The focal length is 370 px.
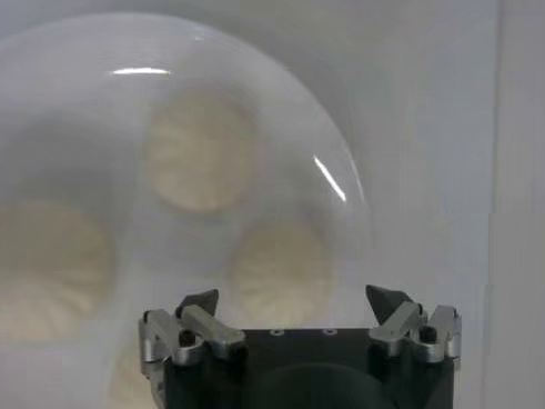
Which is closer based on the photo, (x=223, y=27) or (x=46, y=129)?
(x=46, y=129)

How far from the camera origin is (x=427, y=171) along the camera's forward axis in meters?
0.365

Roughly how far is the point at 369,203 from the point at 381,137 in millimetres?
65

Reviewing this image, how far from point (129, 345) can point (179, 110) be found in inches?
6.43

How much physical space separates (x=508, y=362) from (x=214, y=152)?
40.1 centimetres

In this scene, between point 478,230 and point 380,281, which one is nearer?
point 380,281

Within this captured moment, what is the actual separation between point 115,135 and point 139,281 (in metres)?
0.099

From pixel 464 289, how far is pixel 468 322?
0.037 metres

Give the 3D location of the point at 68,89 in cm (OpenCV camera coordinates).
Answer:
(-12.6, -7.1, 22.8)

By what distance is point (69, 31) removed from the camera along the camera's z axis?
0.219 m

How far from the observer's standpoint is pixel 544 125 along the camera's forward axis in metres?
0.426

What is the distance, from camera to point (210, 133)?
269mm

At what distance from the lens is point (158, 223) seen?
0.254m

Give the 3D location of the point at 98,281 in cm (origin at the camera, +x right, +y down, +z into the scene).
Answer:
(-11.2, 5.0, 23.5)

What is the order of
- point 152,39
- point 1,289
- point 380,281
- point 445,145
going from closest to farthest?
point 1,289, point 152,39, point 380,281, point 445,145

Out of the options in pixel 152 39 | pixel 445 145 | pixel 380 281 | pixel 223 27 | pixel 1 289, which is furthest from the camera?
pixel 445 145

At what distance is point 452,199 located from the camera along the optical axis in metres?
0.378

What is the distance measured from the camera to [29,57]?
0.213m

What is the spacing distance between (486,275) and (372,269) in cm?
16.2

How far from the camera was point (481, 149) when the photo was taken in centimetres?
39.9

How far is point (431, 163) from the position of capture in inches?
14.48

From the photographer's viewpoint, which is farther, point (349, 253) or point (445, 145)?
point (445, 145)

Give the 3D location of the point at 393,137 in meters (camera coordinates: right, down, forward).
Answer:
(0.116, -0.064, 0.348)
